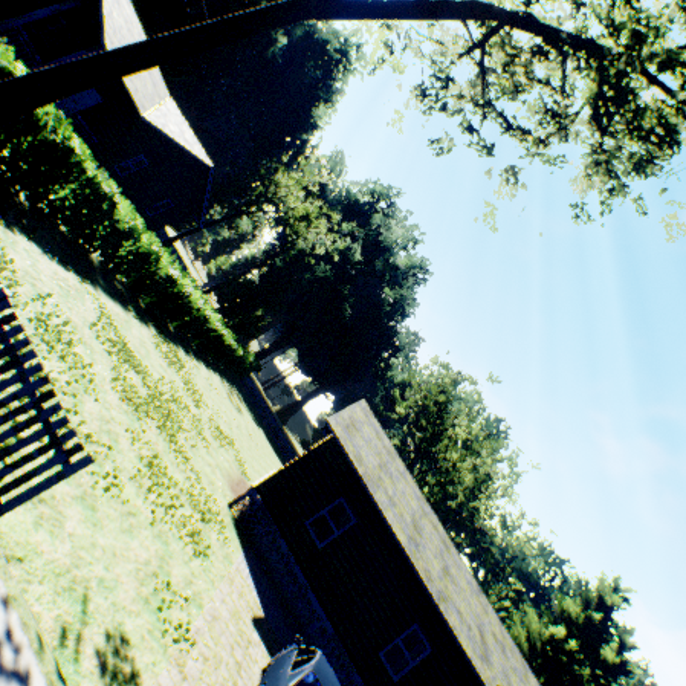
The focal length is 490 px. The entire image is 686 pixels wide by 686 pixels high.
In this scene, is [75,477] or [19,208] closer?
[75,477]

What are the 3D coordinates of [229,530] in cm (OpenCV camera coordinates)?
(-356, 599, 1705)

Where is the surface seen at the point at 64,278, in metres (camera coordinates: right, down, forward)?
(-7.96, -1.96, 14.96)

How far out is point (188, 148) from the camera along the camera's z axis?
88.8ft

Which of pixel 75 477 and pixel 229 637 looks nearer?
pixel 75 477

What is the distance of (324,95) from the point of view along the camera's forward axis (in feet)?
251

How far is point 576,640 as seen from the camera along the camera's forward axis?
5119cm

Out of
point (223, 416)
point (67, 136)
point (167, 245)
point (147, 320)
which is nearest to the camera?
point (67, 136)

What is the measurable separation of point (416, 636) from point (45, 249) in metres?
22.5

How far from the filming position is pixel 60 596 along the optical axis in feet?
23.3

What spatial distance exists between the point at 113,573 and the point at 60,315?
22.0 ft

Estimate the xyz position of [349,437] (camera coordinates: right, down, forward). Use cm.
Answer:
(32, 347, 1898)

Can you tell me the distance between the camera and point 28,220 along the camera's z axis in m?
14.7

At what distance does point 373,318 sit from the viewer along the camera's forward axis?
76.9 meters

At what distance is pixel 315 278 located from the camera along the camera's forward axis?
200ft

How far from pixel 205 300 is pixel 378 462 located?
15.0 meters

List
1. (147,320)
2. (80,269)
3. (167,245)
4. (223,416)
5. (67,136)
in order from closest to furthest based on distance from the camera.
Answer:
1. (67,136)
2. (80,269)
3. (147,320)
4. (223,416)
5. (167,245)

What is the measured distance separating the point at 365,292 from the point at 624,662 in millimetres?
54634

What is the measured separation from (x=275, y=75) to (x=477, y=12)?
57.5 m

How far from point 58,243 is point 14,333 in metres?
11.2

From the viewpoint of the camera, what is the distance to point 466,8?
10.8m

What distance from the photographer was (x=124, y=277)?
22.7 meters

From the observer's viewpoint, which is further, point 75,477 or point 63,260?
point 63,260
